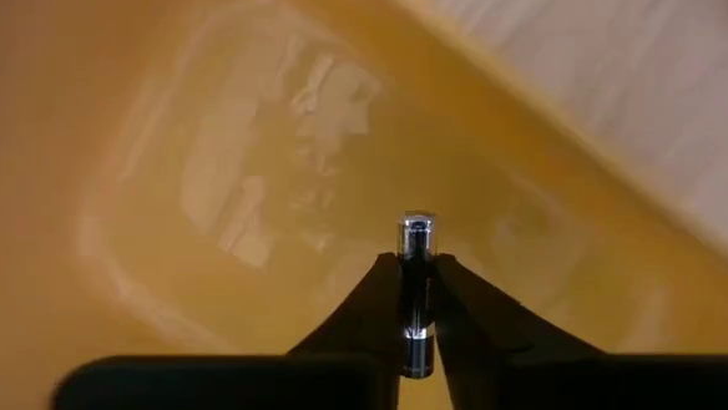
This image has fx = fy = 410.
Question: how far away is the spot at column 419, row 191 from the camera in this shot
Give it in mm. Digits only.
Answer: 122

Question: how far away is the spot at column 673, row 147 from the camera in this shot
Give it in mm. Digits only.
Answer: 113

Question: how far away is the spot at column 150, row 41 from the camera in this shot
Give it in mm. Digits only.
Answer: 112

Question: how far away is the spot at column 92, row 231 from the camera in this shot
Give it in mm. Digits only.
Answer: 132

